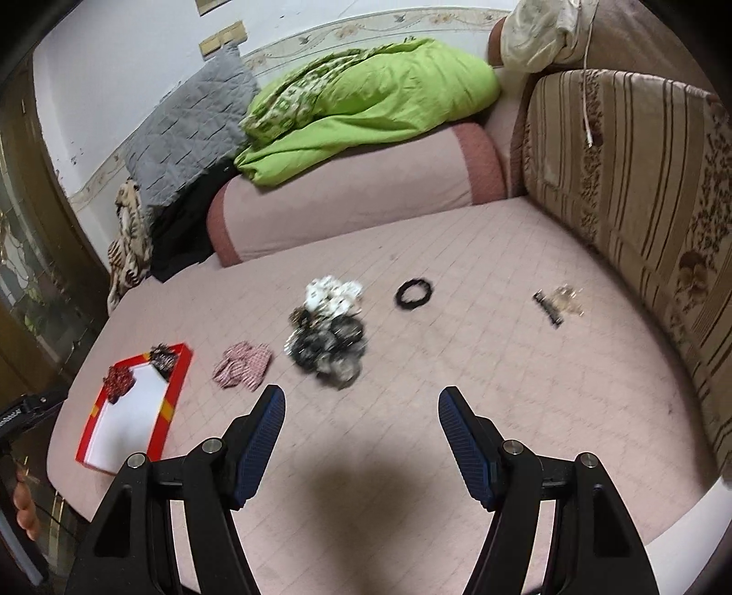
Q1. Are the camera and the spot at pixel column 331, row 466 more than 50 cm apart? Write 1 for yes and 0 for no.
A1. 0

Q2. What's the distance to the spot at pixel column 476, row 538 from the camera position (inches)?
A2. 6.6 in.

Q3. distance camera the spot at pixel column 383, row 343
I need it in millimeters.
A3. It's about 369 mm away.

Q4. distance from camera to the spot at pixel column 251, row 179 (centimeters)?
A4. It's about 64.9 cm away.

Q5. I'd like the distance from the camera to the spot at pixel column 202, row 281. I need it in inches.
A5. Roughly 27.0 in.

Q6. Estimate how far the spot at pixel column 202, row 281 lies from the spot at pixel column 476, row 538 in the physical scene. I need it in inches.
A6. The distance is about 31.4 in.

